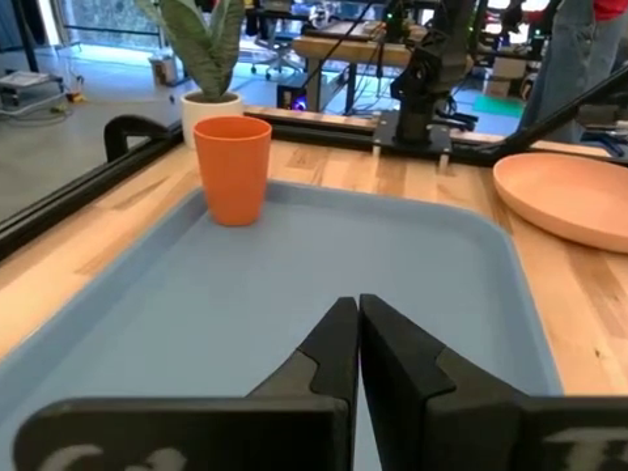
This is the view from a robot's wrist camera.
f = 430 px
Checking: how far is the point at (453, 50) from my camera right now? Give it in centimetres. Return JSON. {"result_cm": 59.7}
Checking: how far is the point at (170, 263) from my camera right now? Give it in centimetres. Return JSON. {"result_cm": 40.0}
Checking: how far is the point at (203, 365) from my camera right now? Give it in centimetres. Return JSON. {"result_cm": 30.0}
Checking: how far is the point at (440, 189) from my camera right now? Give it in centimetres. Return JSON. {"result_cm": 58.6}
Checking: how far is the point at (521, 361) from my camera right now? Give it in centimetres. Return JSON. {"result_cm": 30.5}
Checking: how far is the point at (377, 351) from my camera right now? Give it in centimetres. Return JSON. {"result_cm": 8.3}
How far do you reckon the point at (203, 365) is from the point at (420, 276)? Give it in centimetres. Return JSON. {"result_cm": 21.8}
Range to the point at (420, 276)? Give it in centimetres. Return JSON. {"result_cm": 40.8}
